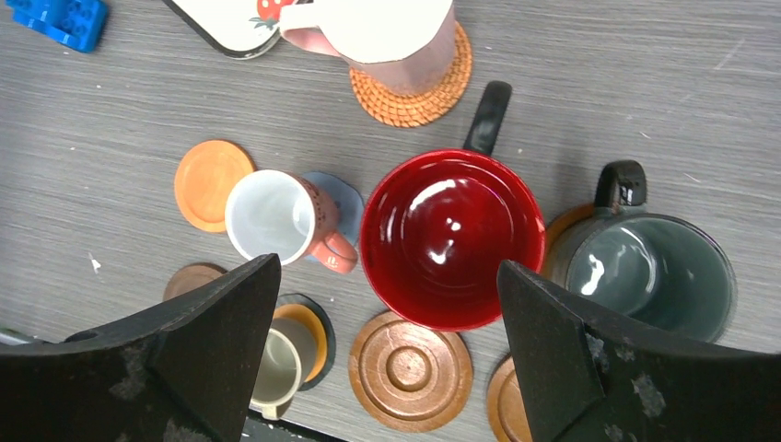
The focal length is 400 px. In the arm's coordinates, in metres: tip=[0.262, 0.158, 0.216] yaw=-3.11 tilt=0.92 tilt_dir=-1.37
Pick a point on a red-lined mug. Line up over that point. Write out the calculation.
Red-lined mug: at (451, 234)
Spot straight below the gripper: (437, 246)
Offset right in the picture ≈ 0.011 m
Offset up in the picture ≈ 0.011 m
Picture right, in the arm's axes = (cos(yaw), sin(yaw)) = (cos(-3.11), sin(-3.11)) = (-1.000, -0.032)
Picture up, in the arm's axes = (-sin(yaw), cos(yaw)) = (0.032, -1.000)
Move = offset right · picture right + offset up · picture up = 0.011 · (-1.000, -0.032) + 0.011 · (0.032, -1.000) = (-0.011, -0.011) m
New position = tip + move = (0.262, 0.158) + (-0.011, -0.011) = (0.251, 0.147) m
Distance to move = √((-0.011)² + (-0.011)²) = 0.016 m
Already lined up (within 0.02 m)? 0.016 < 0.02, so yes
